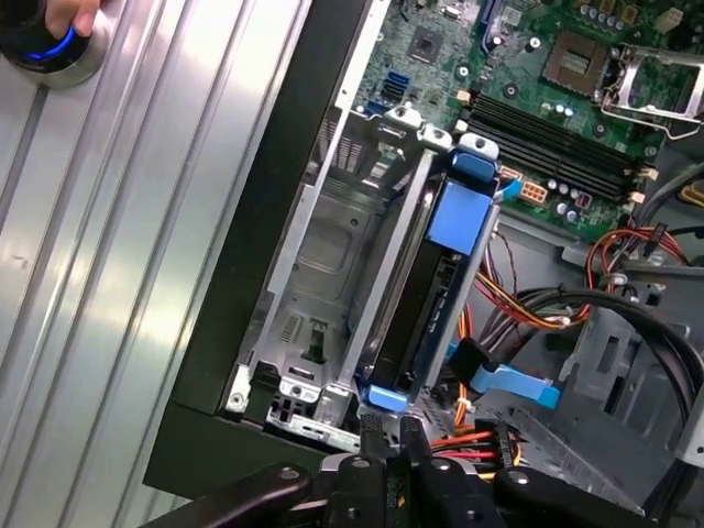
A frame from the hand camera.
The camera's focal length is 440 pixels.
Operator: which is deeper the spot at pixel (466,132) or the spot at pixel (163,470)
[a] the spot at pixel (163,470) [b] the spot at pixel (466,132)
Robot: [b] the spot at pixel (466,132)
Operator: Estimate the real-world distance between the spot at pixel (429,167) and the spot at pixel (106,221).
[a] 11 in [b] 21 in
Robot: [a] 11 in
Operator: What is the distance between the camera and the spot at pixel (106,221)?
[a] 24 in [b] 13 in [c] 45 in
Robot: [b] 13 in
